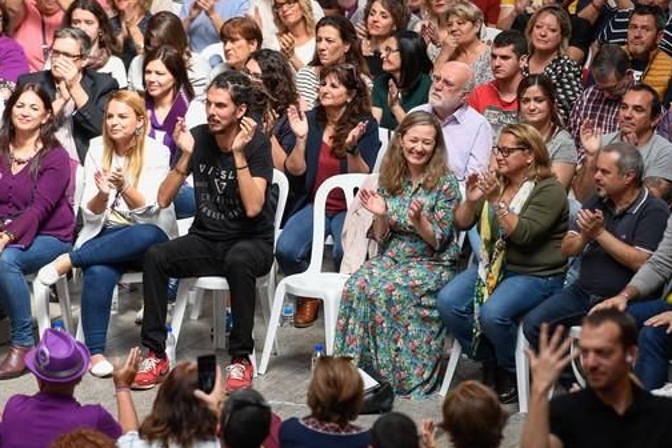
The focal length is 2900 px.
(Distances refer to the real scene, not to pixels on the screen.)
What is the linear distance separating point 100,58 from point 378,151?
7.41 feet

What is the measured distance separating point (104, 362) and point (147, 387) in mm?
401

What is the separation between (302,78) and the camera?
17091mm

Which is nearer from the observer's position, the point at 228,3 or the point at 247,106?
the point at 247,106

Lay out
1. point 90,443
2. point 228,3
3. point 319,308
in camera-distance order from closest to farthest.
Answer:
point 90,443
point 319,308
point 228,3

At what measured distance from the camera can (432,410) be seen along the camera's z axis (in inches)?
542

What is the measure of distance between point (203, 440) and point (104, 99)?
7.11 m

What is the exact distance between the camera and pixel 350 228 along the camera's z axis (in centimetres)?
1486

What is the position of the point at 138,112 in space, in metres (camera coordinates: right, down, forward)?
(-1.02, -0.58, 15.02)

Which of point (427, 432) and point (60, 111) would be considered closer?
point (427, 432)

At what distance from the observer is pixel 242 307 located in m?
14.3

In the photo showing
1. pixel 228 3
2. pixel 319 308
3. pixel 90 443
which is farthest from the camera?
pixel 228 3

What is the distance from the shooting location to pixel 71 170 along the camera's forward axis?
1522cm

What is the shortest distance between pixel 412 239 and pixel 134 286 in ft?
10.5

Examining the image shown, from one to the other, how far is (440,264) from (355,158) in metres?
1.63

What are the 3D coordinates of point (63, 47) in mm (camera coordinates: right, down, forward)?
(-1552, -1006, 16542)

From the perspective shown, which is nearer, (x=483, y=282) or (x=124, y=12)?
(x=483, y=282)

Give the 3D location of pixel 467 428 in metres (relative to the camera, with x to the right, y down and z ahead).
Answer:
(0.43, 0.67, 9.56)

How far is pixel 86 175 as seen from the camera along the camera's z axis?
1529 centimetres

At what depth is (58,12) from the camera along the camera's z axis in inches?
743

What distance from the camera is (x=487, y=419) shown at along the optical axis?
31.3 ft

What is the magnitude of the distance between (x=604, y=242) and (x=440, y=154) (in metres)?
1.31

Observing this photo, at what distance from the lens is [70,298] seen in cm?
1620
